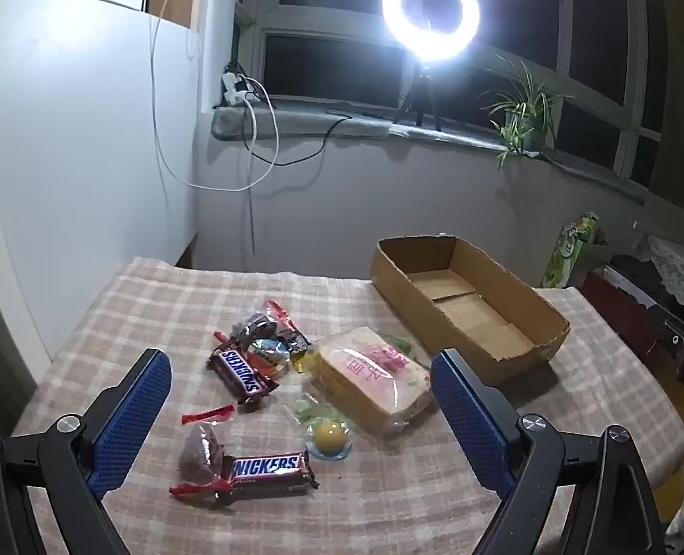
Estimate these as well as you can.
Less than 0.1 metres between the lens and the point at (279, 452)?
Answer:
no
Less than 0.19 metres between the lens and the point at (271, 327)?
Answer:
no
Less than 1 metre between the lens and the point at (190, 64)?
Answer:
yes
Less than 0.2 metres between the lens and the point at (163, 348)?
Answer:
no
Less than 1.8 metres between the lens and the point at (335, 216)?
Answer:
yes
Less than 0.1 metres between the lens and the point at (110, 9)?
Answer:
no
